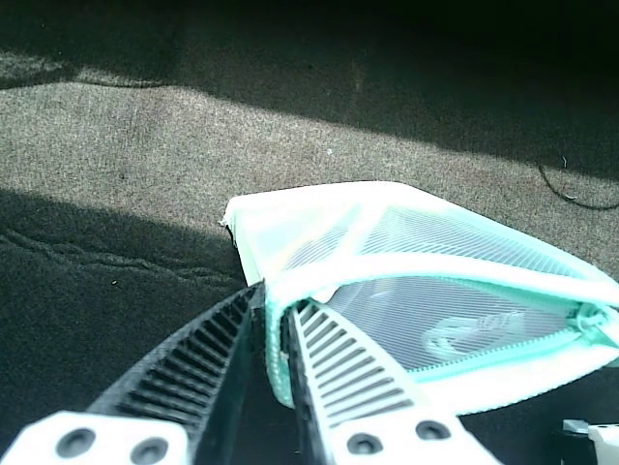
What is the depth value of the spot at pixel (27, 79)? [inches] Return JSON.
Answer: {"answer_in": 9.4}
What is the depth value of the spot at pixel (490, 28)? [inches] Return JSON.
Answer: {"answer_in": 9.6}
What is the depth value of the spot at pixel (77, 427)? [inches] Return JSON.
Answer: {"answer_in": 2.9}
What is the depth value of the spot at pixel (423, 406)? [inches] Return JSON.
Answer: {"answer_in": 3.5}
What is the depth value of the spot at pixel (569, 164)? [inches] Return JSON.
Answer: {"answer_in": 9.7}
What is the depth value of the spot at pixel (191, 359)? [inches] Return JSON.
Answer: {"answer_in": 4.1}
